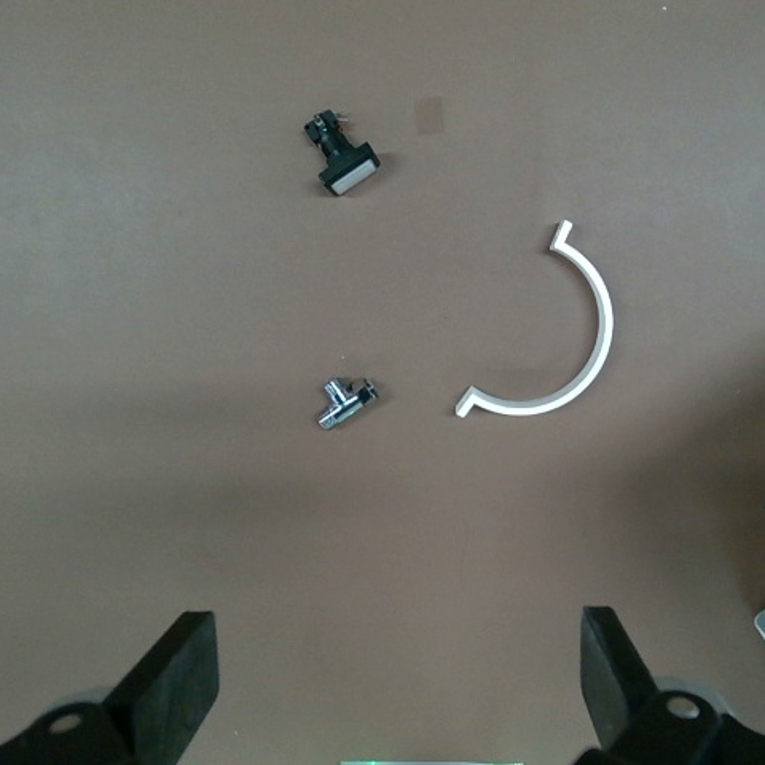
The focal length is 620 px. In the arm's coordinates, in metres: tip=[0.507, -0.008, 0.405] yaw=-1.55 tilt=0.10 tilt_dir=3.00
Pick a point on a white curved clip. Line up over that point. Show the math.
White curved clip: pixel (474, 397)
Where the gripper would land: (437, 372)
Error right in the image ≈ 0.033 m
Error up in the image ≈ -0.022 m
Image right, in the arm's axes = (cos(yaw), sin(yaw)) = (cos(-1.55), sin(-1.55)) = (0.021, -1.000)
Image up, in the arm's axes = (-sin(yaw), cos(yaw)) = (1.000, 0.021)
Move = error right · image right + error up · image up = 0.033 · (0.021, -1.000) + (-0.022) · (1.000, 0.021) = (-0.021, -0.033) m
Goal = tip + move = (0.507, -0.008) + (-0.021, -0.033) = (0.486, -0.041) m
Length of the move = √((-0.021)² + (-0.033)²) = 0.039 m
Already lined up (within 0.02 m)? 0.039 ≥ 0.02, so no
